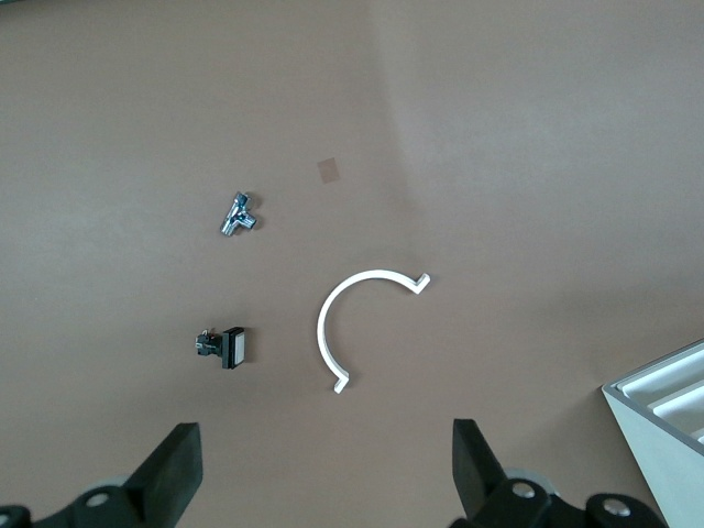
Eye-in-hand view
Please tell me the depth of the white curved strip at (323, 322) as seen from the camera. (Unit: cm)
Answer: That's 58.1 cm.
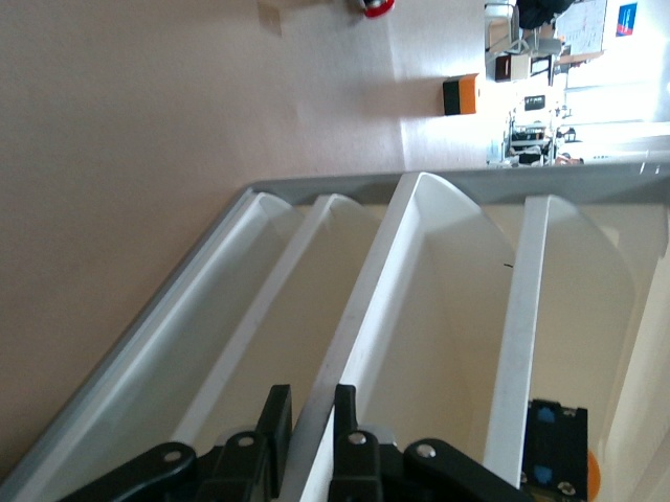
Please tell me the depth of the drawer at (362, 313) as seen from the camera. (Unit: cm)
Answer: That's 18.0 cm.
